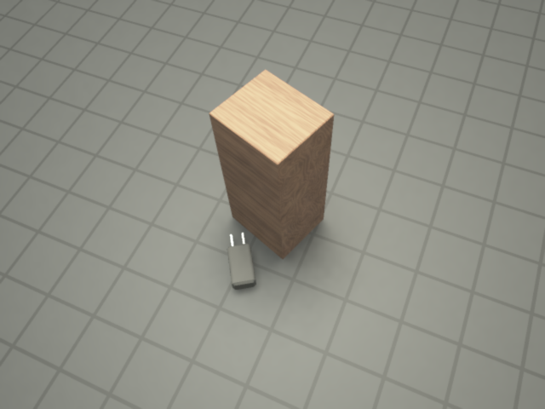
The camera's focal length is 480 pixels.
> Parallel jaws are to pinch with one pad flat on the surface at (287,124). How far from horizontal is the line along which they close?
90°
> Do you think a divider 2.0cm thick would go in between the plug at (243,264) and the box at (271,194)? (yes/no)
No
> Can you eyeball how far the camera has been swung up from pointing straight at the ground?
31°
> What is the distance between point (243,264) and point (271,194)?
11.4cm
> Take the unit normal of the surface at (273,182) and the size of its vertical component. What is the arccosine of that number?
90°
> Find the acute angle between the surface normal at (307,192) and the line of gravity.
90°
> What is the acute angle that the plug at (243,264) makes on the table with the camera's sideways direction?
81°
